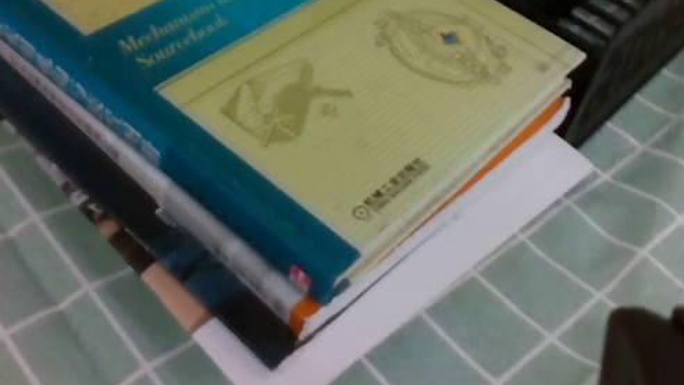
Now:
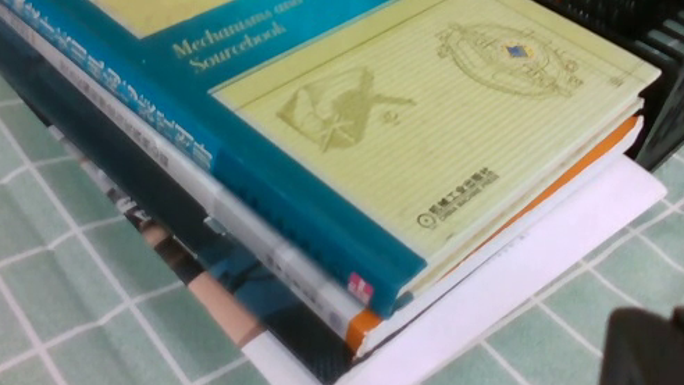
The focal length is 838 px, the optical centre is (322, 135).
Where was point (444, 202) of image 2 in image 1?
[378, 193]
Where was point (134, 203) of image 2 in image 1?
[87, 196]
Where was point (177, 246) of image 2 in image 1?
[129, 238]
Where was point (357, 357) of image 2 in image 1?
[300, 340]
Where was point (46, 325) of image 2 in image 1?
[9, 312]
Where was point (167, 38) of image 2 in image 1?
[113, 34]
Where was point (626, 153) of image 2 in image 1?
[556, 131]
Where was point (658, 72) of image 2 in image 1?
[583, 56]
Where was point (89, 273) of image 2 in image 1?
[48, 259]
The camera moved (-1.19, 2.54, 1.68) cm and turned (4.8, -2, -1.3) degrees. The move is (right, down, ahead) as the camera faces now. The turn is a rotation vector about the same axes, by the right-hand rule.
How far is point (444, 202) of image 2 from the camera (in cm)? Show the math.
Match in image 1: (378, 193)
Lens distortion: small
Corrected for the turn = (378, 193) rotated by (-4.8, 2, 1.3) degrees = (406, 266)
Shift in y = 266 - 202 = 64 px
Pixels from centre = 266 - 135 = 131 px
Depth = (focal length · move down - pixels from centre · move ahead) / shift = (838 · 2.54 - 131 · 1.68) / 64 = (2128.52 - 220.08) / 64 = 1908.44 / 64 = 29.8 cm
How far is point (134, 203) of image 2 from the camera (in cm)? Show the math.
Match in image 1: (87, 196)
Lens distortion: small
Corrected for the turn = (87, 196) rotated by (-4.8, 2, 1.3) degrees = (114, 261)
Shift in y = 261 - 203 = 58 px
Pixels from centre = 261 - 135 = 126 px
Depth = (focal length · move down - pixels from centre · move ahead) / shift = (838 · 2.54 - 126 · 1.68) / 58 = (2128.52 - 211.68) / 58 = 1916.84 / 58 = 33.0 cm
